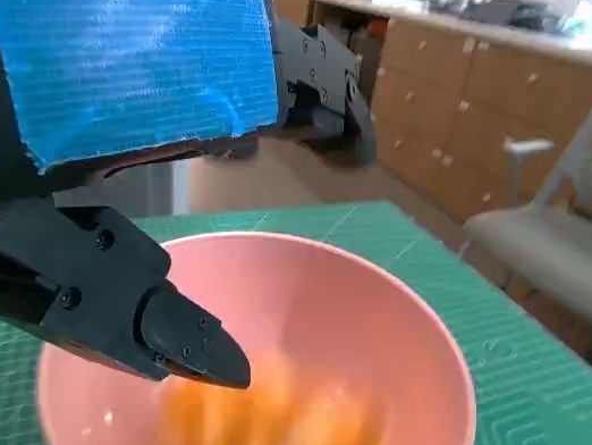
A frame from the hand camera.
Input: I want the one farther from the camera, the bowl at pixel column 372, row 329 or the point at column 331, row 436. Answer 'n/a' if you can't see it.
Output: The bowl at pixel column 372, row 329.
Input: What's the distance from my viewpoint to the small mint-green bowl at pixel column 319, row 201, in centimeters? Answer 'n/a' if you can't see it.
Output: n/a
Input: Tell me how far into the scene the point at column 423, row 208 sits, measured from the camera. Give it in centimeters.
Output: 223.1 cm.
